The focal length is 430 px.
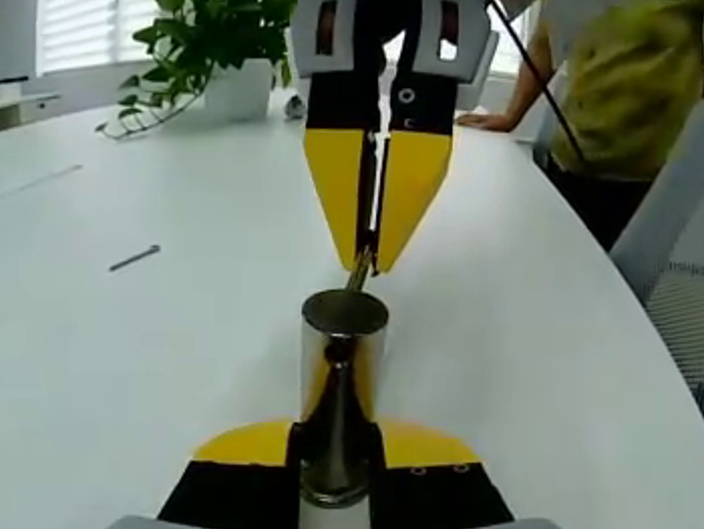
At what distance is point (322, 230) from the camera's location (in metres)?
0.303

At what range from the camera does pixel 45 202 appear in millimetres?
323

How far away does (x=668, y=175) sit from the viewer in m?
0.261

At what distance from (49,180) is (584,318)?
0.519m

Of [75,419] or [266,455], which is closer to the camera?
[266,455]

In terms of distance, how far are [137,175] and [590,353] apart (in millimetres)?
436

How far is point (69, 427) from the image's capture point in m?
0.119

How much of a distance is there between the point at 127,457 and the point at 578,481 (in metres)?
0.151

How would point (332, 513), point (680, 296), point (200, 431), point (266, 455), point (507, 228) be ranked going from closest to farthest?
point (266, 455) → point (332, 513) → point (200, 431) → point (680, 296) → point (507, 228)

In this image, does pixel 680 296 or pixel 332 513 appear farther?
pixel 680 296

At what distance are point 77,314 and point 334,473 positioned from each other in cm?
15.4

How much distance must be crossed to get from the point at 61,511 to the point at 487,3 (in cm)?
22.5

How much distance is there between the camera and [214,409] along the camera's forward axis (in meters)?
0.142

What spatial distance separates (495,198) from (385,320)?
35.2cm

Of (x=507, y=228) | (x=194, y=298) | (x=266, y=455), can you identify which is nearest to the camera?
(x=266, y=455)

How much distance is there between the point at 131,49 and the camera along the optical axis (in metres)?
2.581

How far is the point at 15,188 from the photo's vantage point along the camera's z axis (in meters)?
0.356

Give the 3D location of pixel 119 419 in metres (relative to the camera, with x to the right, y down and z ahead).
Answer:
(-0.082, 0.057, 0.129)

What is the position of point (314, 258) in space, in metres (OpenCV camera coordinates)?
(-0.023, -0.004, 0.262)

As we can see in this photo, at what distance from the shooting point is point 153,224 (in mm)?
292

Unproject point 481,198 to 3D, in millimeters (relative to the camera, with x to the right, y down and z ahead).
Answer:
(131, -65, 410)

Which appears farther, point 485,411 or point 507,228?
point 507,228

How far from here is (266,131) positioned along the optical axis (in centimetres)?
69.9
